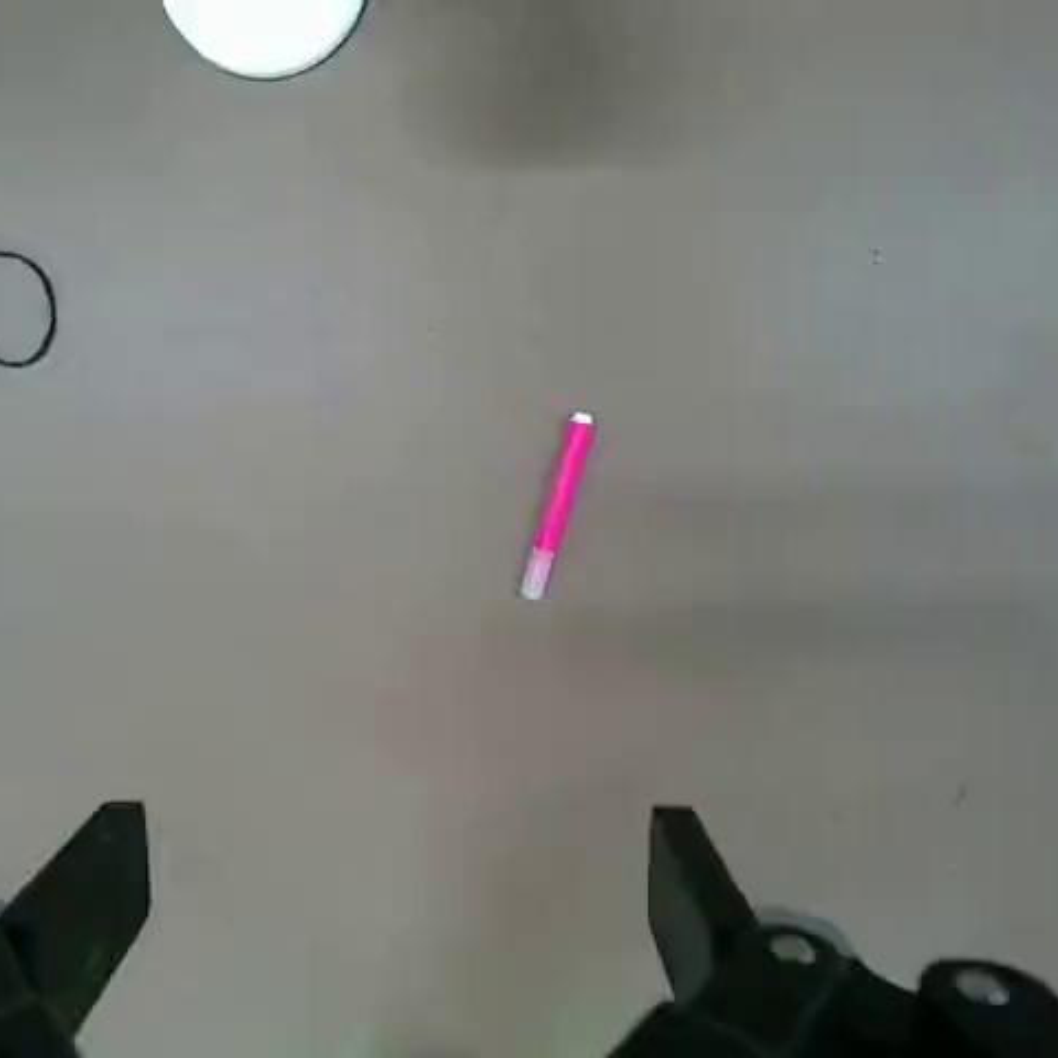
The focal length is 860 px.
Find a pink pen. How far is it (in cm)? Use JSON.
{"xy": [580, 424], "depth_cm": 58.4}
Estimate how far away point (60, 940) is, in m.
0.110
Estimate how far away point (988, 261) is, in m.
0.566
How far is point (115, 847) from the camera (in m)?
0.128
